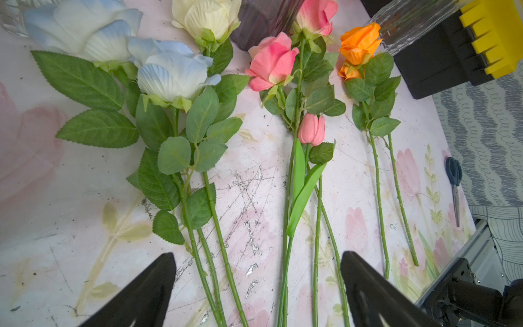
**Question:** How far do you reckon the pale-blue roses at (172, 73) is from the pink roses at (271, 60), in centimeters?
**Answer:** My estimate is 12.9cm.

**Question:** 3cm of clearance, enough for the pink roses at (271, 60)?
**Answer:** no

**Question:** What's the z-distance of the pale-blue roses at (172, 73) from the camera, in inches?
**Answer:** Somewhere near 6.2in.

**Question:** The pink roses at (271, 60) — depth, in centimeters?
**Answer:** It's 23.4cm away.

